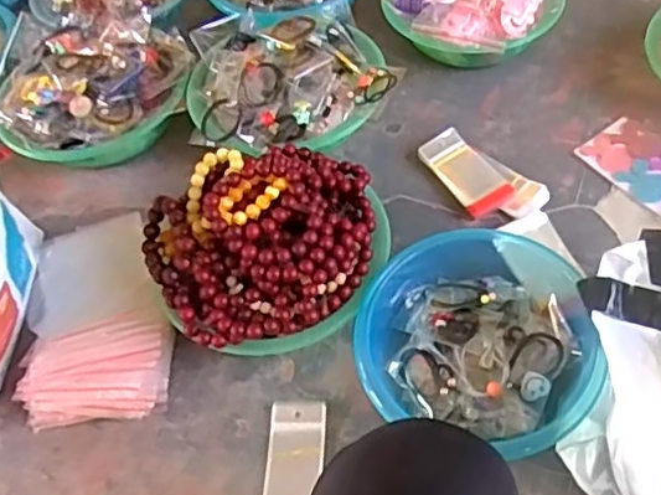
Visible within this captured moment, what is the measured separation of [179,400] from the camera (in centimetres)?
75.8

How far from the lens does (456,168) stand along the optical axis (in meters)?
0.854

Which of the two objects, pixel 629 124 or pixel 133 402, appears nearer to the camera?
pixel 133 402

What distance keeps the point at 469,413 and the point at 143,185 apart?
0.512 m

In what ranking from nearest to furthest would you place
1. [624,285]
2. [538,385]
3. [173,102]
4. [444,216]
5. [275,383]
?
1. [624,285]
2. [538,385]
3. [275,383]
4. [444,216]
5. [173,102]

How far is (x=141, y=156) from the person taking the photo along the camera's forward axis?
0.964 metres

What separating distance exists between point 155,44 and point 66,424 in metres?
0.476

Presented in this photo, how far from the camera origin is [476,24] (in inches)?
35.55

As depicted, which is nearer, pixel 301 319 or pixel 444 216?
pixel 301 319

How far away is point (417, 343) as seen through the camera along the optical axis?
71.3 centimetres

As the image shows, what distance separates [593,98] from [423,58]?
0.237 meters

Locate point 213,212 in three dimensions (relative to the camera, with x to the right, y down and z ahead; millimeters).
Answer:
(-109, -33, 704)

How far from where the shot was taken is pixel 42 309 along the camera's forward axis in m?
0.809

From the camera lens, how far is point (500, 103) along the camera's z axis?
92.7 centimetres

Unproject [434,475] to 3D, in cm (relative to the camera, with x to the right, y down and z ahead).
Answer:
(6.2, 13.4, 43.2)

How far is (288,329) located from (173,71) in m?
0.411

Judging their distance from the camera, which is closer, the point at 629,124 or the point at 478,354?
the point at 478,354

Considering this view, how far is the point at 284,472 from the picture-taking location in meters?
0.692

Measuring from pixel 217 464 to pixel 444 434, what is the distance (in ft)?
1.087

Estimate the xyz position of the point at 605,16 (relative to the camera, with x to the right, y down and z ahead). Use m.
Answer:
(0.392, -0.329, 1.000)

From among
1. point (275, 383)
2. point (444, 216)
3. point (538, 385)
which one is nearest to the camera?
point (538, 385)

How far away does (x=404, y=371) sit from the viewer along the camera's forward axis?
0.697 metres

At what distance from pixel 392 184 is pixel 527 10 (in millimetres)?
285
